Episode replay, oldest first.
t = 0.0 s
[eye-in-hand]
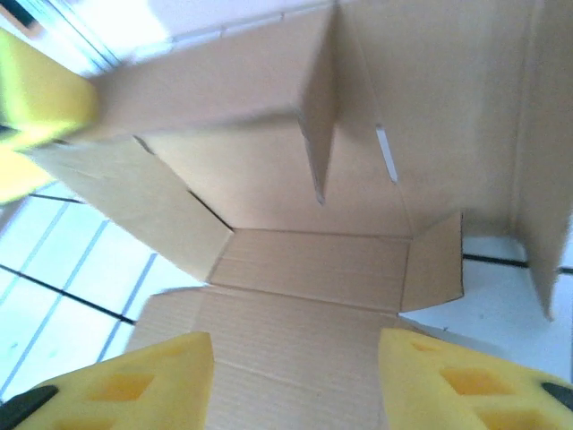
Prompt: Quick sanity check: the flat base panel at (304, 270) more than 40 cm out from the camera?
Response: No.

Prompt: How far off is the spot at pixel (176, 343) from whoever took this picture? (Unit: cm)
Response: Its depth is about 8.2 cm.

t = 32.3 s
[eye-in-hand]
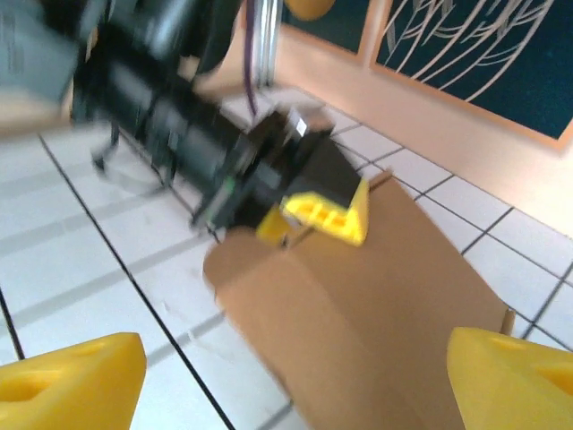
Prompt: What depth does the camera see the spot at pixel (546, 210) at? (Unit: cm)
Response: Looks like 49.7 cm.

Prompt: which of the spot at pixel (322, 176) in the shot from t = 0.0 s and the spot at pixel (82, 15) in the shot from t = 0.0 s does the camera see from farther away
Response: the spot at pixel (82, 15) in the shot from t = 0.0 s

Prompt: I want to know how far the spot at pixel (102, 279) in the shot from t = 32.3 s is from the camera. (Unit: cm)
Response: Somewhere near 34.3 cm.

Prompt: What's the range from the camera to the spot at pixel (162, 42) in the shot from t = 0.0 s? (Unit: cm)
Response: It's roughly 56.2 cm from the lens.

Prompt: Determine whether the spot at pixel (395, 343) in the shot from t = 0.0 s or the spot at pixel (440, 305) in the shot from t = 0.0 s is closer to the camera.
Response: The nearer one is the spot at pixel (395, 343) in the shot from t = 0.0 s.

